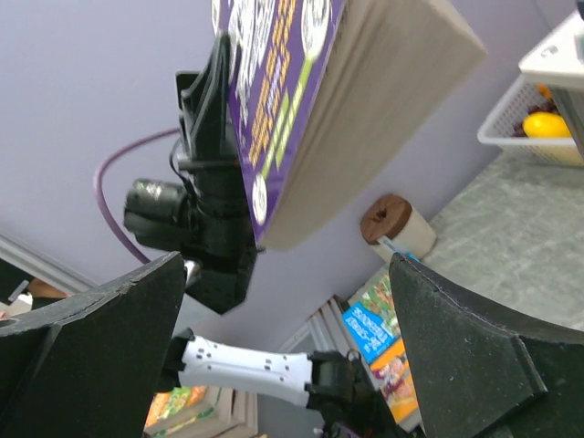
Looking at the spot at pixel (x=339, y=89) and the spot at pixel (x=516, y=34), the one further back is the spot at pixel (x=516, y=34).
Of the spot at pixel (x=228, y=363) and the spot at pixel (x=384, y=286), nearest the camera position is the spot at pixel (x=228, y=363).
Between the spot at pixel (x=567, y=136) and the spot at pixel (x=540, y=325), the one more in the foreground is the spot at pixel (x=540, y=325).
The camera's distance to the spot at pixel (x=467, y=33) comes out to 3.7 inches.
